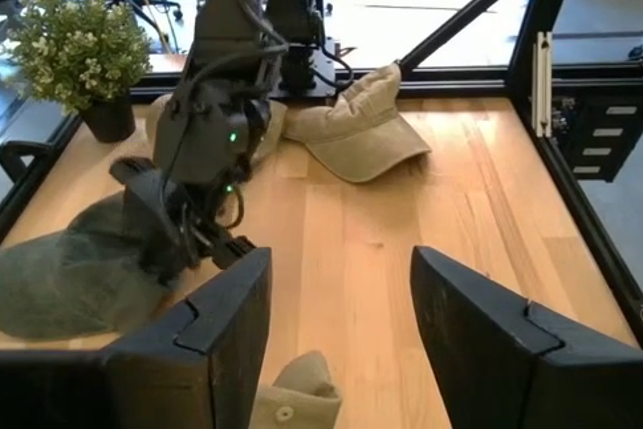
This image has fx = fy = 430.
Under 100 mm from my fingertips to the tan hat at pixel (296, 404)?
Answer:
No
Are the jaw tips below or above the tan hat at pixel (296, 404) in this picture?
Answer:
Above
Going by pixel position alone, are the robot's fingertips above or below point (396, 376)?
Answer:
Above
